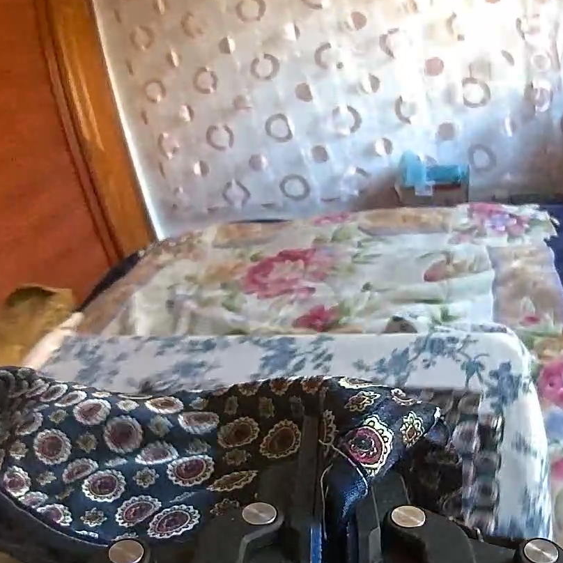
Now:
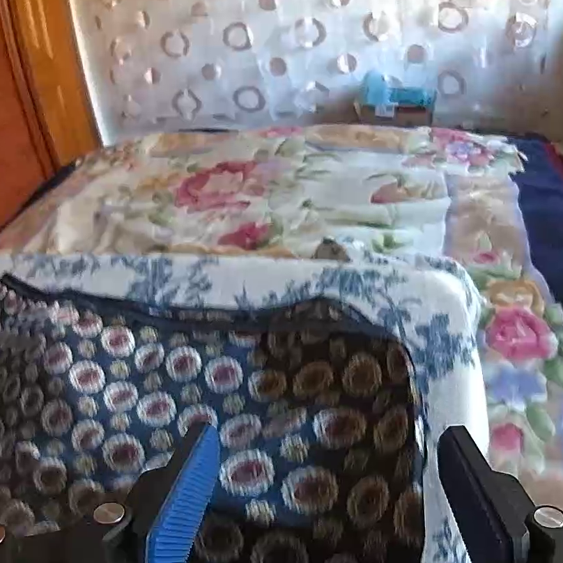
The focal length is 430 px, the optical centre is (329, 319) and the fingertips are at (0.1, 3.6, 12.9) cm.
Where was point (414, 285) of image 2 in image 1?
[483, 344]
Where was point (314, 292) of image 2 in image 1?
[412, 356]
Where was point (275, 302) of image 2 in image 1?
[382, 368]
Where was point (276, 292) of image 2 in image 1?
[384, 360]
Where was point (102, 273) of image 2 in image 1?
[232, 350]
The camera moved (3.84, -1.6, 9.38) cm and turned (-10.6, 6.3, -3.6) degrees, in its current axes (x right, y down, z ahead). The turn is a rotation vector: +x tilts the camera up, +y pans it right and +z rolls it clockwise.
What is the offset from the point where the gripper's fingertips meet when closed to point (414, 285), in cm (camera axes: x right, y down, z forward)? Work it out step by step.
In image 1: (483, 344)
Lens distortion: too large to triangulate
Estimated depth: about 25.4 cm
Right of the camera = (x - centre x) * depth / focal length = (414 - 329) * 25.4 / 430 = 5.0 cm
Down from the camera = (y - centre y) * depth / focal length = (285 - 319) * 25.4 / 430 = -2.0 cm
Offset = (right, down, depth) - fingertips = (5.0, -2.0, 25.4) - (0.1, 3.6, 12.9) = (4.9, -5.6, 12.5) cm
Between the fingers? no
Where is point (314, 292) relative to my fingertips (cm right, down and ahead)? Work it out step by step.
In image 1: (412, 356)
Lens distortion: small
Corrected for the turn = (412, 356) rotated by (10.6, -6.3, 3.6) degrees = (364, 280)
Disparity in x = 364 - 314 = 50 px
Pixels from centre = 364 - 329 = 35 px
Depth = (focal length * move right - pixels from centre * move ahead) / disparity = (430 * 3.84 - 35 * 9.38) / 50 = (1651.2 - 328.3) / 50 = 1322.9 / 50 = 26.5 cm
Right of the camera = (x - centre x) * depth / focal length = (314 - 329) * 26.5 / 430 = -0.9 cm
Down from the camera = (y - centre y) * depth / focal length = (292 - 319) * 26.5 / 430 = -1.7 cm
Offset = (right, down, depth) - fingertips = (-0.9, -1.7, 26.5) - (0.1, 3.6, 12.9) = (-1.0, -5.3, 13.6) cm
Between the fingers? no
